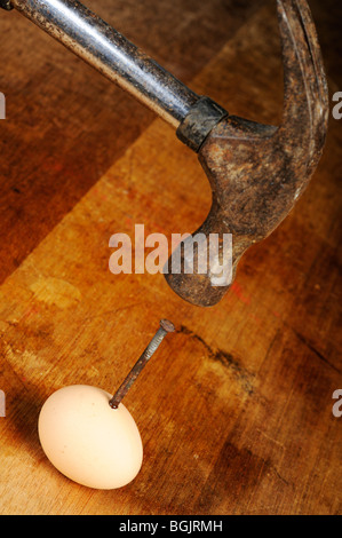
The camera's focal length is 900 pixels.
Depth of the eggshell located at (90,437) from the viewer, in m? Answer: about 0.421 m
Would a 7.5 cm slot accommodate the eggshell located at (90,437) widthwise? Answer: yes
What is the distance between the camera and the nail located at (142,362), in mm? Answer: about 431 mm
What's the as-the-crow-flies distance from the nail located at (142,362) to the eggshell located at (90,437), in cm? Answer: about 4.3 cm
